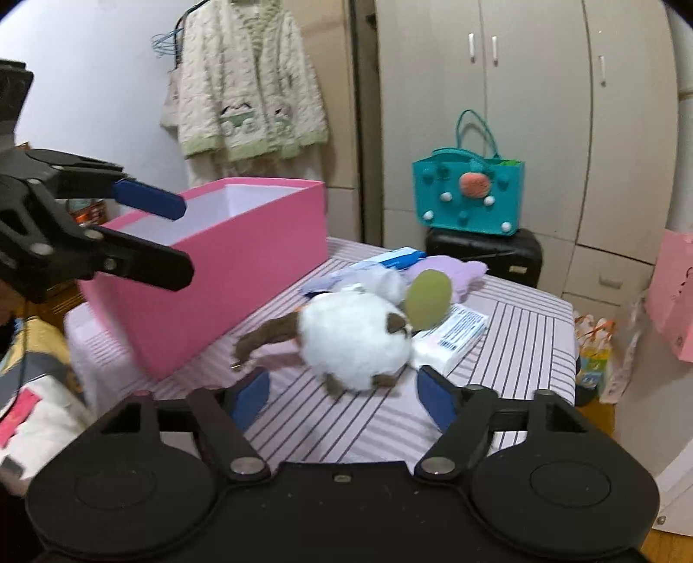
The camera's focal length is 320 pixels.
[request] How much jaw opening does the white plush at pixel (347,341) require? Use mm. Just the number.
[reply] 77
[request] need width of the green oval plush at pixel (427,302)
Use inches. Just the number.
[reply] 1.5
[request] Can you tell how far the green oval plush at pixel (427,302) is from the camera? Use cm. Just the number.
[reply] 26.4
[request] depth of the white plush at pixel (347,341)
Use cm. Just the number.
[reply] 20.9
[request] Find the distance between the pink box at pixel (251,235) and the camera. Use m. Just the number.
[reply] 0.299
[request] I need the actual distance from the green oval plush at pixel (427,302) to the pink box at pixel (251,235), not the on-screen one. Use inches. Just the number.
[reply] 6.9
